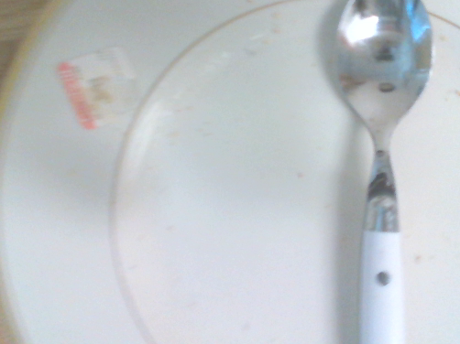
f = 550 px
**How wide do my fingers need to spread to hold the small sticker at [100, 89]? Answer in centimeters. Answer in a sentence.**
The width across the small sticker at [100, 89] works out to 2.7 centimeters.

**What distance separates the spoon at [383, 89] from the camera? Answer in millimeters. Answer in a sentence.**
Looking through the camera, the spoon at [383, 89] is about 214 millimeters away.

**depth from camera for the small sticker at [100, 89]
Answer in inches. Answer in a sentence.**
The camera is separated from the small sticker at [100, 89] by 8.6 inches.

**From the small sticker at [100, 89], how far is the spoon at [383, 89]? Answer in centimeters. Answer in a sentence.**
Measured point to point, the small sticker at [100, 89] and the spoon at [383, 89] are 11.0 centimeters apart.

